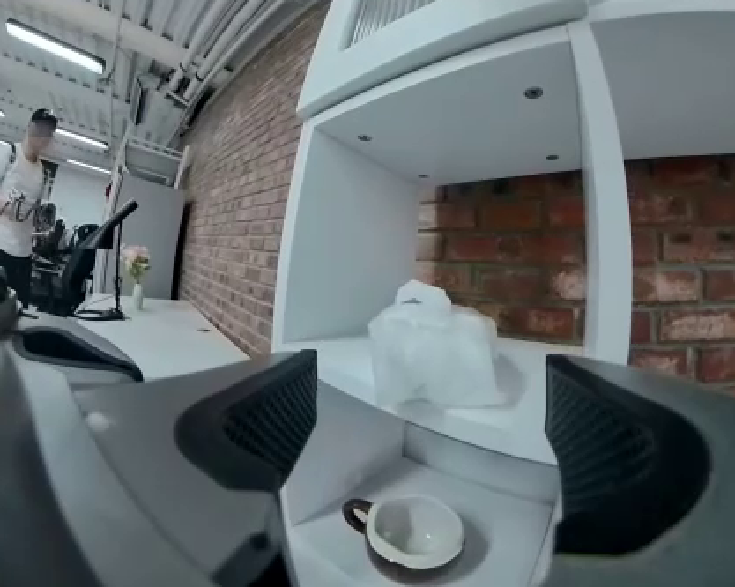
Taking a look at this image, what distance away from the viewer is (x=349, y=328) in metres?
0.341

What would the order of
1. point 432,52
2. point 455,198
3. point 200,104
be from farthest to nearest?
point 200,104 → point 455,198 → point 432,52

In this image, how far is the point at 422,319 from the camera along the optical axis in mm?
161

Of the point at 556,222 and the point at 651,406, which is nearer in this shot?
the point at 651,406

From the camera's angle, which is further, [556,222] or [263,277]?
[263,277]

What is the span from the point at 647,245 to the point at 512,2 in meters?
0.375

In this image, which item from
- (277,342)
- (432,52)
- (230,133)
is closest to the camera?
(432,52)

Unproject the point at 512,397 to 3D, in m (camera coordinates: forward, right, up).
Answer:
(0.163, 0.092, -0.075)

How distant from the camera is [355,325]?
0.346 meters

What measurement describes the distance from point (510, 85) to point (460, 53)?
4.6cm

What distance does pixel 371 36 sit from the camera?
0.597 ft

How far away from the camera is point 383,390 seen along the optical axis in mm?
166

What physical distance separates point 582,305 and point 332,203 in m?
0.384

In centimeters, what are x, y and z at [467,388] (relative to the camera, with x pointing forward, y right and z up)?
(14.9, 5.6, -5.7)

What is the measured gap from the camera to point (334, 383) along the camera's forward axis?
22.0 cm

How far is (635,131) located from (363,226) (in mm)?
344

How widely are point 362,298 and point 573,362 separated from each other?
291 millimetres

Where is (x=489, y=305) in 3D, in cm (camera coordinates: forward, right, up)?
(42.7, 20.4, -2.8)

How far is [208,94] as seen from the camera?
2307mm

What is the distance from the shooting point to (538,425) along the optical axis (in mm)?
126

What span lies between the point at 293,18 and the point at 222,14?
1.722 ft

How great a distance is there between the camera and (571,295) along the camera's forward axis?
1.094 feet
